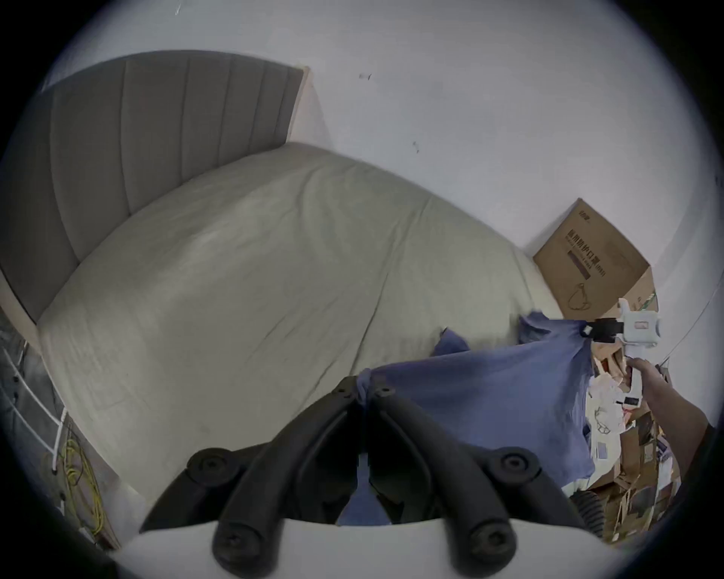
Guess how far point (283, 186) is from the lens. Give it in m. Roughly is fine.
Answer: 0.49
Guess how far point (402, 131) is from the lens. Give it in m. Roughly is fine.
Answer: 0.77
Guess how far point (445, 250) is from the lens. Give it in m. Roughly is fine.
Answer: 0.56
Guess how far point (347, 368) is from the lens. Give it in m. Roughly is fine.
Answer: 0.26
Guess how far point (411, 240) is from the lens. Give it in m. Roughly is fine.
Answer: 0.52
